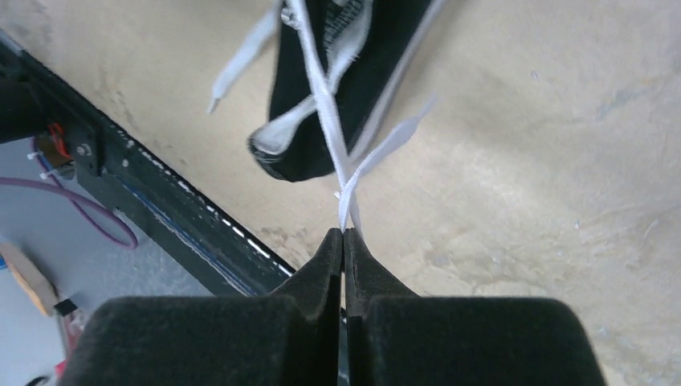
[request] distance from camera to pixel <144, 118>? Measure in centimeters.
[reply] Roughly 31.8 cm.
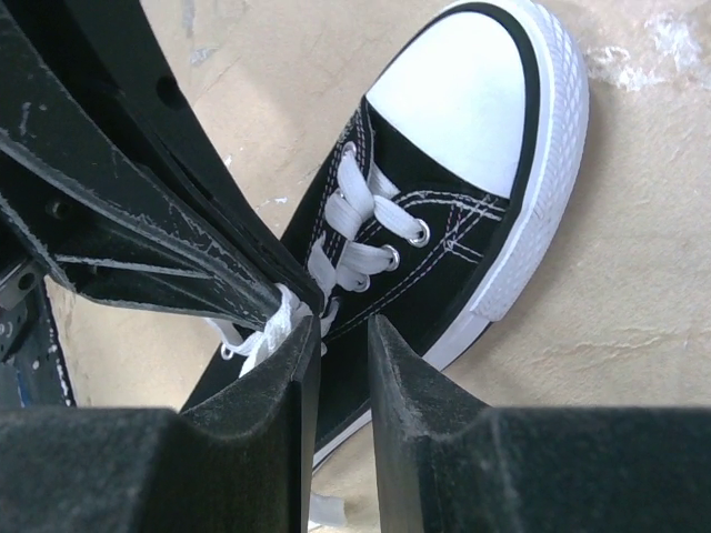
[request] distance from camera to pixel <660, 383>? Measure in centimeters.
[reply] Roughly 14.3 cm.
